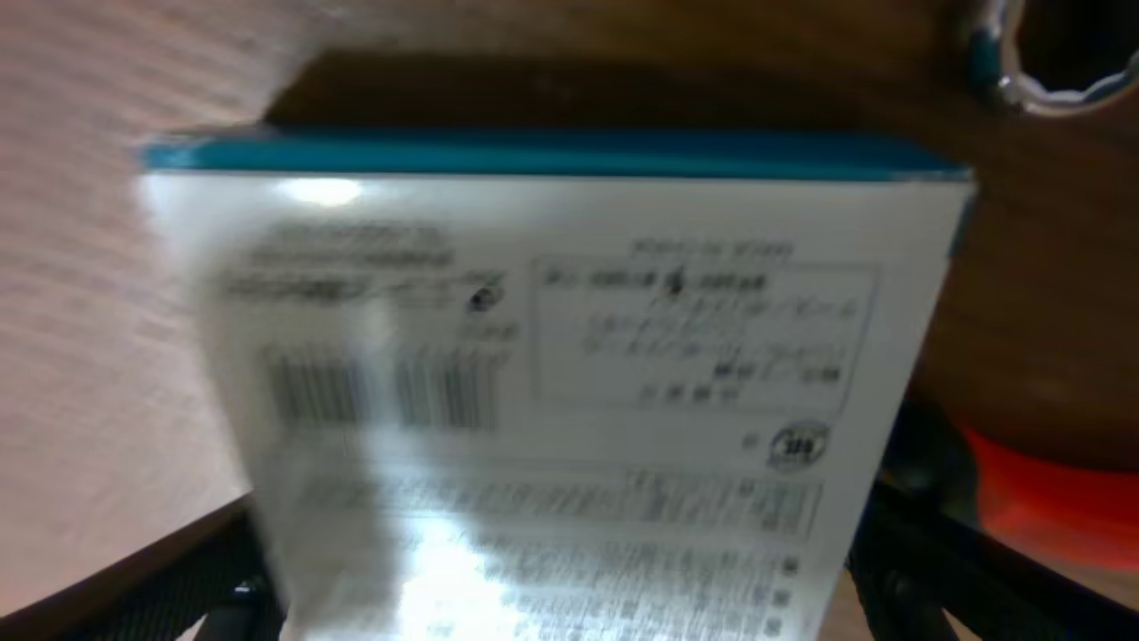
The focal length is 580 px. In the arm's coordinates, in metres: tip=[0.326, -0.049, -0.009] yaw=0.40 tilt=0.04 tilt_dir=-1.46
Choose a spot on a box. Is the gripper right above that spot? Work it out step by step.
Box: pixel (554, 392)
Spot straight below the gripper: (563, 530)
Error right in the image ≈ -0.001 m
Error up in the image ≈ 0.037 m
Image right, in the arm's axes = (cos(yaw), sin(yaw)) = (cos(0.40), sin(0.40)) = (0.921, 0.389)
Image up, in the arm's axes = (-sin(yaw), cos(yaw)) = (-0.389, 0.921)
Move = error right * image right + error up * image up = -0.001 * (0.921, 0.389) + 0.037 * (-0.389, 0.921) = (-0.015, 0.034) m
New position = tip + move = (0.326, -0.049) + (-0.015, 0.034) = (0.311, -0.015) m
Length of the move = sqrt((-0.015)^2 + 0.034^2) = 0.037 m
Lined up (within 0.02 m)? 0.037 >= 0.02, so no
